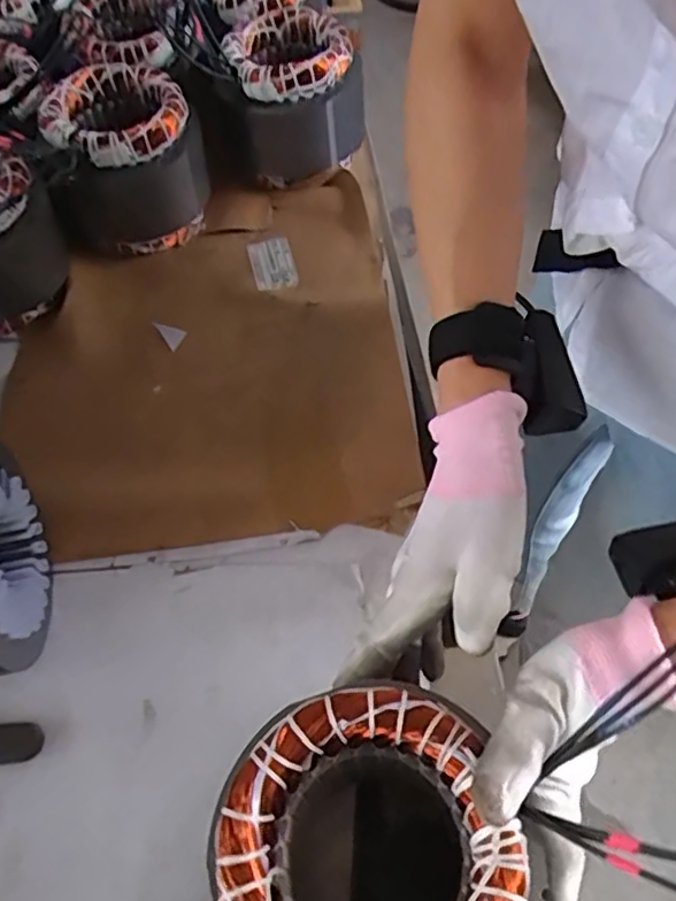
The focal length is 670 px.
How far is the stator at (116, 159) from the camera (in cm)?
67.1
